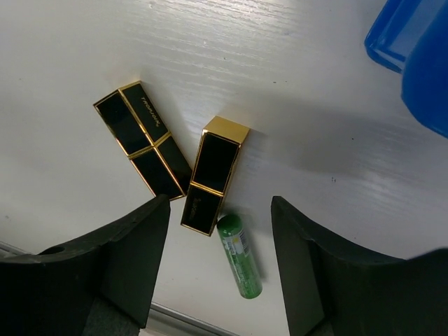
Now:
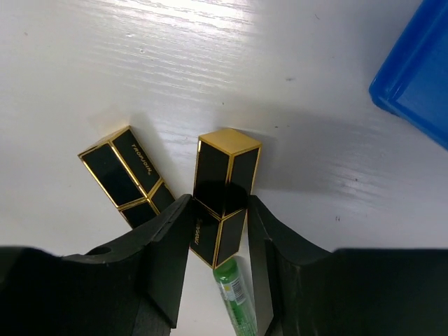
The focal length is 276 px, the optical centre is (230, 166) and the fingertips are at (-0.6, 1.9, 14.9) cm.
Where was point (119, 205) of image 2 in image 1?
[129, 154]
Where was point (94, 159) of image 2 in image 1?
[107, 108]
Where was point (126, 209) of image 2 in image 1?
[135, 158]
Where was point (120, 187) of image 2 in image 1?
[129, 136]
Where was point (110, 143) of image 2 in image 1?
[121, 93]
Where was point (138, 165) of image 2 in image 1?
[146, 117]
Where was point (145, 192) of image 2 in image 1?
[151, 141]
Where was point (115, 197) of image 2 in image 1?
[126, 145]
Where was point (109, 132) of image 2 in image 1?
[121, 85]
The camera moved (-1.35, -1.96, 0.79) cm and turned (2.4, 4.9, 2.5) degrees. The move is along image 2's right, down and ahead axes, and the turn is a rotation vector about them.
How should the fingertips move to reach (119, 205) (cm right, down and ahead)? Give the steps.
Match in image 1: (129, 154)
Lens distortion: small
With the camera's turn undone = (129, 154) rotated by (-2.4, -4.9, -2.5) degrees = (101, 170)
Disparity in y = 170 - 205 = -35 px
Pixels from centre = 170 - 166 = 4 px
Depth = (focal length * move down - pixels from centre * move ahead) / disparity = (276 * (-1.96) - 4 * 0.79) / (-35) = (-540.96 - 3.16) / (-35) = -544.12 / (-35) = 15.5 cm
Right of the camera = (x - centre x) * depth / focal length = (119 - 230) * 15.5 / 276 = -6.2 cm
Down from the camera = (y - centre y) * depth / focal length = (205 - 166) * 15.5 / 276 = 2.2 cm
Offset = (right, down, depth) - fingertips = (-6.2, 2.2, 15.5) - (-0.6, 1.9, 14.9) = (-5.6, 0.3, 0.6) cm
Would closing now pinch that exact spot? no
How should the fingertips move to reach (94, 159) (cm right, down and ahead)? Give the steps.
Match in image 1: (107, 108)
Lens distortion: small
With the camera's turn undone = (107, 108) rotated by (-2.4, -4.9, -2.5) degrees = (76, 124)
Disparity in y = 124 - 159 = -35 px
Pixels from centre = 124 - 166 = -42 px
Depth = (focal length * move down - pixels from centre * move ahead) / disparity = (276 * (-1.96) - (-42) * 0.79) / (-35) = (-540.96 - (-33.18)) / (-35) = -507.78 / (-35) = 14.5 cm
Right of the camera = (x - centre x) * depth / focal length = (94 - 230) * 14.5 / 276 = -7.1 cm
Down from the camera = (y - centre y) * depth / focal length = (159 - 166) * 14.5 / 276 = -0.4 cm
Offset = (right, down, depth) - fingertips = (-7.1, -0.4, 14.5) - (-0.6, 1.9, 14.9) = (-6.5, -2.3, -0.4) cm
Would closing now pinch that exact spot? no
